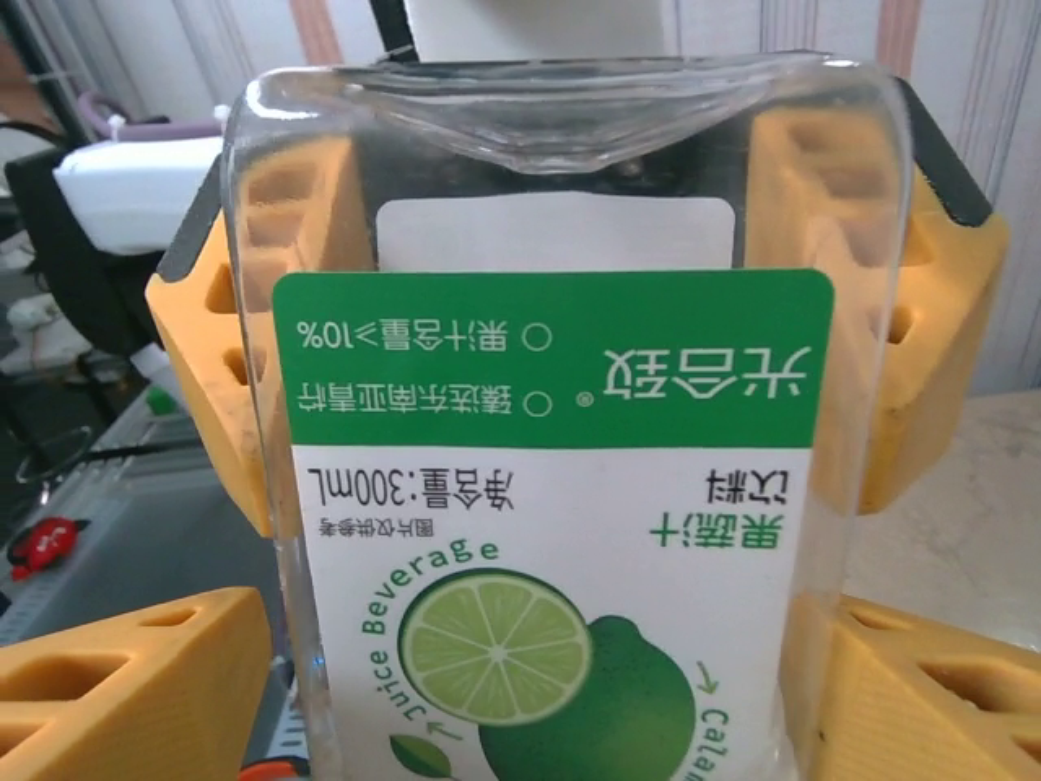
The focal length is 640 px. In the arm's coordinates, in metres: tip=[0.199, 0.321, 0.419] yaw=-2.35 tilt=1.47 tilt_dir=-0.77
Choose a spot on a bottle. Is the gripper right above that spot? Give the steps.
Bottle: at (553, 539)
Spot straight below the gripper: (521, 617)
Error right in the picture ≈ 0.007 m
Error up in the picture ≈ -0.013 m (measured parallel to the ground, though from here the point appears above the landing spot)
Picture right, in the arm's axes = (cos(yaw), sin(yaw)) = (cos(-2.35), sin(-2.35)) = (-0.703, -0.711)
Picture up, in the arm's axes = (-sin(yaw), cos(yaw)) = (0.711, -0.703)
Move = error right · picture right + error up · picture up = 0.007 · (-0.703, -0.711) + (-0.013) · (0.711, -0.703) = (-0.014, 0.004) m
Target = tip + move = (0.199, 0.321) + (-0.014, 0.004) = (0.185, 0.325) m
Distance to move = √((-0.014)² + 0.004²) = 0.015 m
Lined up (within 0.02 m)? 0.015 < 0.02, so yes
